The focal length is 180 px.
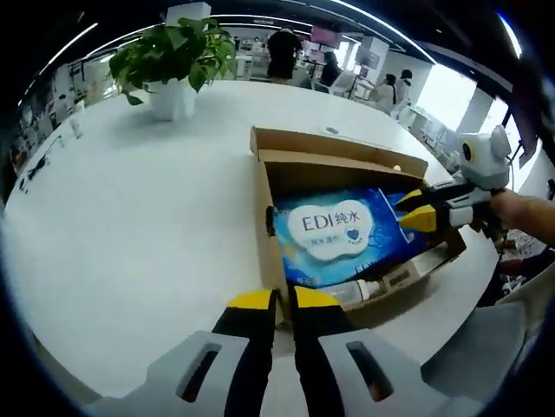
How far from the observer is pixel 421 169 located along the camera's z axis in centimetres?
27.5

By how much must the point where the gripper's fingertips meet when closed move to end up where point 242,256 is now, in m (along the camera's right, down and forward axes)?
(-0.047, 0.009, 0.084)

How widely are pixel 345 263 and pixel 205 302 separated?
16.1 cm

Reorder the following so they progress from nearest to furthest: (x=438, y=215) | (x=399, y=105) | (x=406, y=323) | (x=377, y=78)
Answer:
(x=438, y=215)
(x=406, y=323)
(x=399, y=105)
(x=377, y=78)

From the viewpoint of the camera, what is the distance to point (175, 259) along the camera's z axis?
18.5 cm

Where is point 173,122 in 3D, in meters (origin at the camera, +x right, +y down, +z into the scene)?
(-0.300, -0.228, 0.394)

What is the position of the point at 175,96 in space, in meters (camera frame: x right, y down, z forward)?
(-0.283, -0.286, 0.351)

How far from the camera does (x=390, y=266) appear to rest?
0.210 m

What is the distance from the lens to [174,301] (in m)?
0.153

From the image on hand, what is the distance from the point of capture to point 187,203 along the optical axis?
0.790ft

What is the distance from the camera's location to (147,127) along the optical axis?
369 millimetres

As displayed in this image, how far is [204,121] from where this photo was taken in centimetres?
41.7

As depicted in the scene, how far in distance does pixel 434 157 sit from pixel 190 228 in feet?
3.564

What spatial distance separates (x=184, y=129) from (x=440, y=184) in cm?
53.8

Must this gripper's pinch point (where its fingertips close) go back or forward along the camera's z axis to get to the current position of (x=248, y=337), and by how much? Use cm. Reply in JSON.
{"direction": "back", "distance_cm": 6.7}

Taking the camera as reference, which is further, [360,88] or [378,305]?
[360,88]

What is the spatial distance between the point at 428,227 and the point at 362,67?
4.016 metres

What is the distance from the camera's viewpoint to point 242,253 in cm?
21.2

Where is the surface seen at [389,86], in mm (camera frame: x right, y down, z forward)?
(2048, -2332, 2538)

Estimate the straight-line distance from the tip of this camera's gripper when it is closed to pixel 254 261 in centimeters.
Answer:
9.0

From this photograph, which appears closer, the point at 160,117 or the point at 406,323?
the point at 406,323

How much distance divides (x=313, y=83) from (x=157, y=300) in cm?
291.0

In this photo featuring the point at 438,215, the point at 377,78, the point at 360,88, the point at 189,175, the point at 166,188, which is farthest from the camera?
the point at 377,78

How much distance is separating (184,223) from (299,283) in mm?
165

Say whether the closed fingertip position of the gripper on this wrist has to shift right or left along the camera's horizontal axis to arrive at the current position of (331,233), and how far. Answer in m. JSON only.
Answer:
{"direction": "right", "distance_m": 0.059}

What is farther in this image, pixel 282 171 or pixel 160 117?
pixel 160 117

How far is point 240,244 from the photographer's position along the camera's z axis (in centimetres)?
21.9
